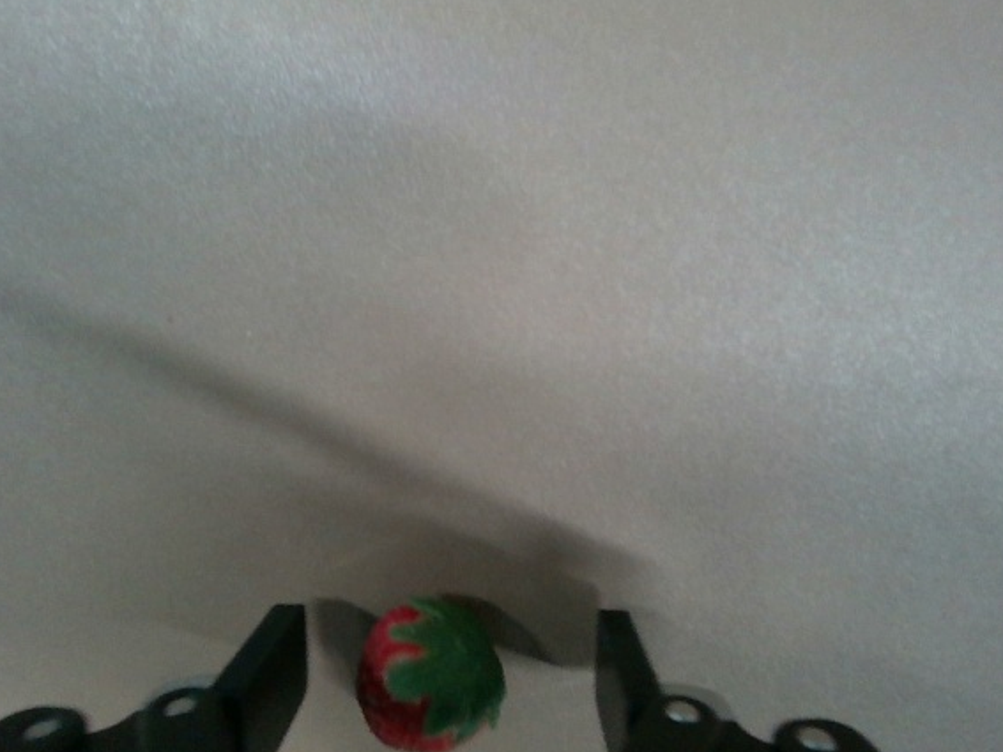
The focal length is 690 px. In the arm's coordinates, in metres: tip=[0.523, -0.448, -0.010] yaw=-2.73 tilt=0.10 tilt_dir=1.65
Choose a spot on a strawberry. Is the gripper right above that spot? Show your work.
Strawberry: at (432, 678)
Going straight down, the gripper lands at: (450, 663)
Gap right in the picture ≈ -0.001 m
Gap up in the picture ≈ 0.012 m (measured parallel to the ground, though from here the point appears below the landing spot)
Picture right, in the arm's axes = (cos(yaw), sin(yaw)) = (cos(-2.73), sin(-2.73)) = (-0.916, -0.400)
Picture up, in the arm's axes = (-sin(yaw), cos(yaw)) = (0.400, -0.916)
Move = gap right · picture right + gap up · picture up = -0.001 · (-0.916, -0.400) + 0.012 · (0.400, -0.916) = (0.006, -0.011) m
Target = tip + move = (0.523, -0.448) + (0.006, -0.011) = (0.529, -0.459) m
Distance to move = √(0.006² + (-0.011)²) = 0.013 m
Lined up (within 0.02 m)? 0.013 < 0.02, so yes
